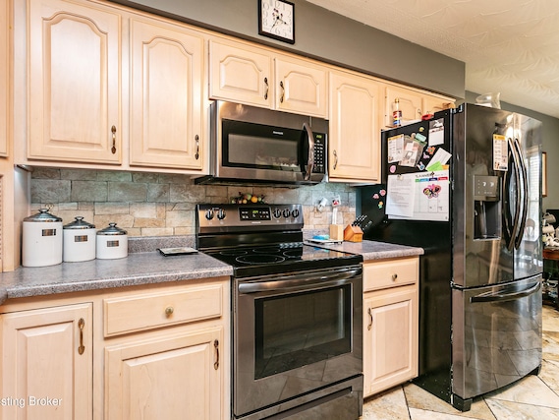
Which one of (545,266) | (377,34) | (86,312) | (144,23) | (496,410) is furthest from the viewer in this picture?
(545,266)

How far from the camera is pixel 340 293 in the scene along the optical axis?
68.5 inches

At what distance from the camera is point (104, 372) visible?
1200 millimetres

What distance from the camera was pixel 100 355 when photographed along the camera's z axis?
1.19 m

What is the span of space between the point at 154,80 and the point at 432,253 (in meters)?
1.92

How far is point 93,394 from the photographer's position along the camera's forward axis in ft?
3.88

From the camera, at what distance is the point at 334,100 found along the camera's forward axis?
215cm

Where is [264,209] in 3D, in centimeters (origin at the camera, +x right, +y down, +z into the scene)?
(-10, -1, 215)

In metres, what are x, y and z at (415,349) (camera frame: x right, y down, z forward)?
(0.88, 0.91, 2.09)

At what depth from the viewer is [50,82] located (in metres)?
1.36

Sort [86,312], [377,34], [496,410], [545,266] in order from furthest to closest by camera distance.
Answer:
[545,266] > [377,34] > [496,410] > [86,312]

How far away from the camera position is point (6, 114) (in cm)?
126

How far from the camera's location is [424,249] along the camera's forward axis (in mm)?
2081

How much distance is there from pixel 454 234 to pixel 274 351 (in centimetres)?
124

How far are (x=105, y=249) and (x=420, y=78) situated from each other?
255cm

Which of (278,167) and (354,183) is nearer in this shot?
(278,167)

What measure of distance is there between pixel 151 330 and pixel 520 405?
86.4 inches

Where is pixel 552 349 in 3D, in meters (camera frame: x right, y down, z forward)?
(2.29, 1.17, 2.73)

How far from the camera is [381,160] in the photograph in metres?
2.37

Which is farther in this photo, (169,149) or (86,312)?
(169,149)

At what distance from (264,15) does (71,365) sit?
1971 mm

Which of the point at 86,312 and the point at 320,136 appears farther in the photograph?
the point at 320,136

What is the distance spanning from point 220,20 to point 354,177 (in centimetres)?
129
